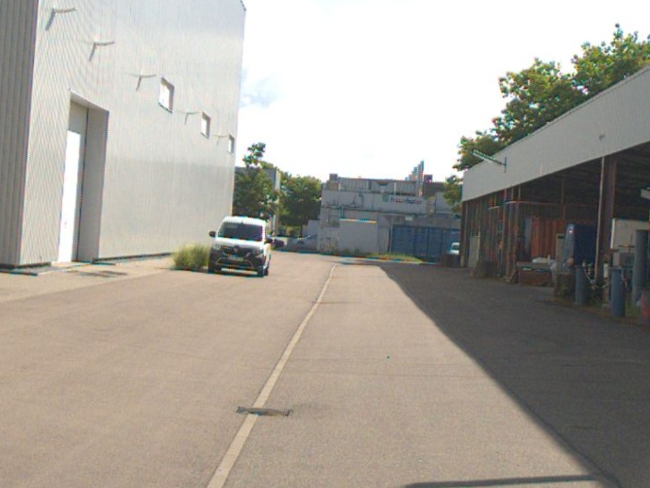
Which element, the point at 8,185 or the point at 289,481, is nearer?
the point at 289,481

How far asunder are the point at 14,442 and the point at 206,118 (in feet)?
222

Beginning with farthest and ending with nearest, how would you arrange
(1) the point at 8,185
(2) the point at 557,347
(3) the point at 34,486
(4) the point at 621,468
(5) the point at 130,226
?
(5) the point at 130,226 > (1) the point at 8,185 > (2) the point at 557,347 > (4) the point at 621,468 > (3) the point at 34,486

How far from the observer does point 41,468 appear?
939 centimetres

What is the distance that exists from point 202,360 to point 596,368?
16.8 feet

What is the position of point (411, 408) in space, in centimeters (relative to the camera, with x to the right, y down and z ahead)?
(80, 144, 1406)

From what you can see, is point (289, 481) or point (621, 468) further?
point (621, 468)

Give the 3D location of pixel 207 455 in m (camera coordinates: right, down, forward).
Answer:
(-0.83, 1.41, 10.73)

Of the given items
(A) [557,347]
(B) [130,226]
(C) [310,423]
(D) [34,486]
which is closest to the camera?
(D) [34,486]

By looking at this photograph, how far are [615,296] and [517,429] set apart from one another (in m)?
22.7

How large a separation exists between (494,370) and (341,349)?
341 centimetres

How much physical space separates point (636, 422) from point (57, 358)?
20.9 ft

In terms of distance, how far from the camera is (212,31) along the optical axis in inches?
2969

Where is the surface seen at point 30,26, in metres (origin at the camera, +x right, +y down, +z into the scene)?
(-6.76, -4.75, 34.88)

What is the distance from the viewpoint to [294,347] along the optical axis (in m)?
21.3

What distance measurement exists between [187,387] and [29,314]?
7581 millimetres

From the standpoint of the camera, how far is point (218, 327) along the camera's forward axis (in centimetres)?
2381

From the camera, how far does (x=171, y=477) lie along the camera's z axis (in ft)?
31.4

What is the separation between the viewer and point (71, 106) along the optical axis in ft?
129

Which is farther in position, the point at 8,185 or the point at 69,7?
the point at 69,7

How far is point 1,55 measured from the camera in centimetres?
3490

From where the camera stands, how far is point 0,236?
34.9m

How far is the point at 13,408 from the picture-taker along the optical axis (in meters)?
11.9
